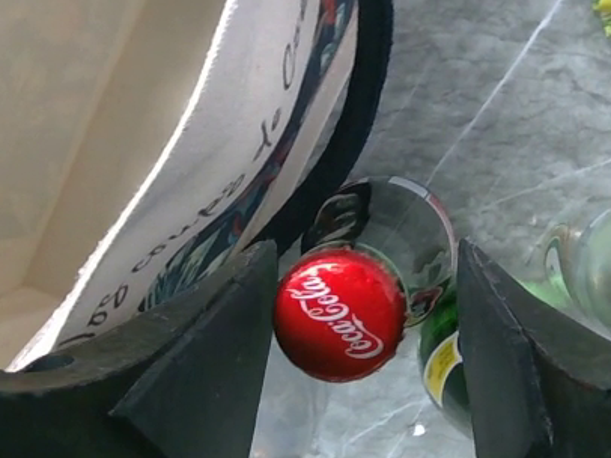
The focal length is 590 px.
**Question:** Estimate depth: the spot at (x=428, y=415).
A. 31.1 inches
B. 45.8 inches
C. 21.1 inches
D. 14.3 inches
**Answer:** D

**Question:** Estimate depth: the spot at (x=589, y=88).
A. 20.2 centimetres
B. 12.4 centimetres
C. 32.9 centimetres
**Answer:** C

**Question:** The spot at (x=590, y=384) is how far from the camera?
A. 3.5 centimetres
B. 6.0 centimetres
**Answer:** B

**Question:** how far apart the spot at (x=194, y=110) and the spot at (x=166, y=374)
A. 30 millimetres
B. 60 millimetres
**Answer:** B

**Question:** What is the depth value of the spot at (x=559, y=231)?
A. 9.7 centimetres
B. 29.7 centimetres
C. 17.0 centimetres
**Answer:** B

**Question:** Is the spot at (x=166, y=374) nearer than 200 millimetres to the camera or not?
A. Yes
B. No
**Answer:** A

